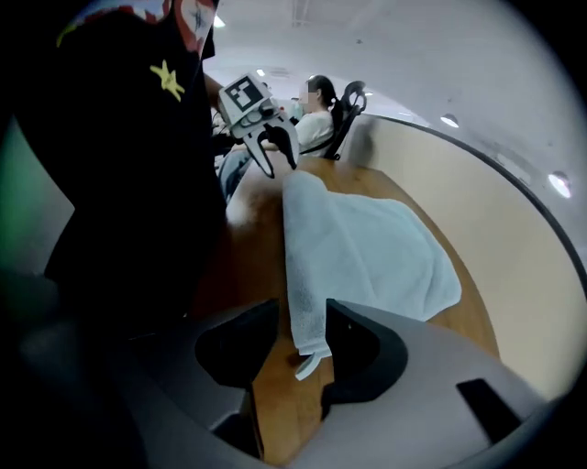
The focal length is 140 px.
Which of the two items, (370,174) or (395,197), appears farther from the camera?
(370,174)

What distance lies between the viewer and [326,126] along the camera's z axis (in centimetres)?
69.0

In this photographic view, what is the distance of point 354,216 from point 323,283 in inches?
6.85

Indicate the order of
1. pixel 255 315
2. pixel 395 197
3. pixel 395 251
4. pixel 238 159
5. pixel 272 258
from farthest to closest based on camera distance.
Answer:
1. pixel 238 159
2. pixel 395 197
3. pixel 395 251
4. pixel 272 258
5. pixel 255 315

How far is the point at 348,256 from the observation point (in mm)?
188

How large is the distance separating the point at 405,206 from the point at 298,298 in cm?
41.8

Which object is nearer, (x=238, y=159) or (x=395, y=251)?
(x=395, y=251)

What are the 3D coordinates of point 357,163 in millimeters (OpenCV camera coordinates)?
(383, -467, 833)

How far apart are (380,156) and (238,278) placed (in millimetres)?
820

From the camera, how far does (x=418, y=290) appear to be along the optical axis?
17.1 cm

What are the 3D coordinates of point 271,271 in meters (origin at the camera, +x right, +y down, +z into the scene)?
(-0.037, 0.050, 0.171)

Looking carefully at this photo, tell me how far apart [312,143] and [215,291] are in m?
0.850

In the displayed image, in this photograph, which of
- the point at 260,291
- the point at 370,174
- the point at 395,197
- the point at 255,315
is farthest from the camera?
the point at 370,174

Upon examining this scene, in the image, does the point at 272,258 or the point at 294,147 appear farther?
the point at 294,147

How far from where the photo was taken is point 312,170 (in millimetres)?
429

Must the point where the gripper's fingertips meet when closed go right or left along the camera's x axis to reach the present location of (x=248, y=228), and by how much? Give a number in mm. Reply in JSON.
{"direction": "left", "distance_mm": 77}

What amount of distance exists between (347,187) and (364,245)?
22.5 centimetres

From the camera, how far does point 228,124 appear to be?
0.198 metres

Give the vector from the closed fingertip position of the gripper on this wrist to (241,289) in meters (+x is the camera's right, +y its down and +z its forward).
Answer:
(-0.061, 0.013, 0.042)

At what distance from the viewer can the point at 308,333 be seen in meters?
0.123

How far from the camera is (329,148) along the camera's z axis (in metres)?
0.759

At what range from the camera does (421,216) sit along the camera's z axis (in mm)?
360

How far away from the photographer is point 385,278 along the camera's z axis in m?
0.181

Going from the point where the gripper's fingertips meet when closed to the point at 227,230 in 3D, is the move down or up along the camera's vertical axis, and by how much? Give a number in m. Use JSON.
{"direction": "up", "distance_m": 0.057}

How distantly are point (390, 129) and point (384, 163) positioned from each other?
7.16 inches

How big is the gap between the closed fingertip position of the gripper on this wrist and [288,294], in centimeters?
4.9

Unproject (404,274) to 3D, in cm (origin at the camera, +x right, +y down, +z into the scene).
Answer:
(17.1, 6.8, 19.1)
